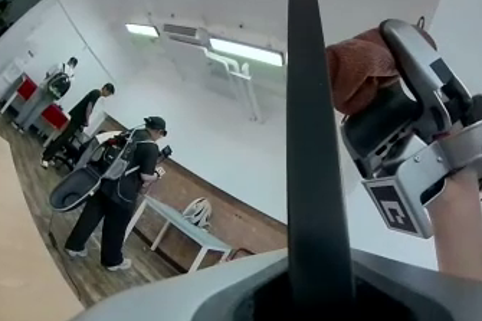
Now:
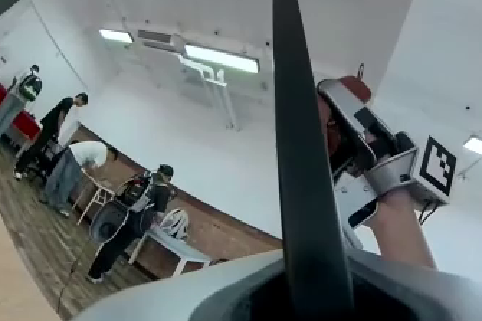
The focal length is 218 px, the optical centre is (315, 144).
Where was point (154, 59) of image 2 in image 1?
[180, 53]
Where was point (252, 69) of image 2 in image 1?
[277, 63]
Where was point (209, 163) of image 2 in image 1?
[232, 155]
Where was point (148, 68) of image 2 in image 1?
[174, 61]
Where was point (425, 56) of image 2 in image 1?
[453, 52]
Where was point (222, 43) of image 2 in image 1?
[247, 37]
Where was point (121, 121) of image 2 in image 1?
[147, 112]
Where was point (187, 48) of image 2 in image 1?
[212, 41]
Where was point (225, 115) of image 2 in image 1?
[249, 108]
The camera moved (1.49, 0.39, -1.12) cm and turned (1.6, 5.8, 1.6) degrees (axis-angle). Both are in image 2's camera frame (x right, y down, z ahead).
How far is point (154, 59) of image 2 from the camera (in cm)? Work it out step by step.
Match in image 1: (180, 53)
Lens distortion: too large to triangulate
Estimated depth: about 377.4 cm
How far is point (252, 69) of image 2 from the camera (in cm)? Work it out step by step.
Match in image 1: (277, 63)
Lens distortion: small
Corrected for the turn = (277, 63) rotated by (-1.6, -5.8, -1.6) degrees = (252, 69)
Shift in x = 252 - 252 = 0 px, too small to triangulate
Estimated depth: about 272.0 cm
